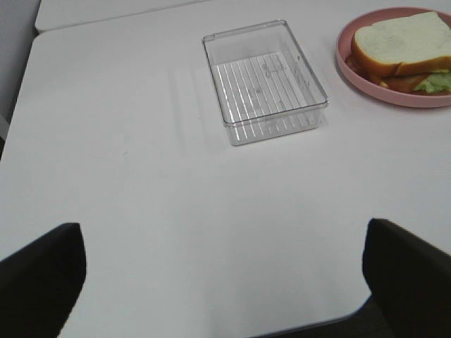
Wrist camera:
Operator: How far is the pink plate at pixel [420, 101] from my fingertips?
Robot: roughly 42.3 centimetres
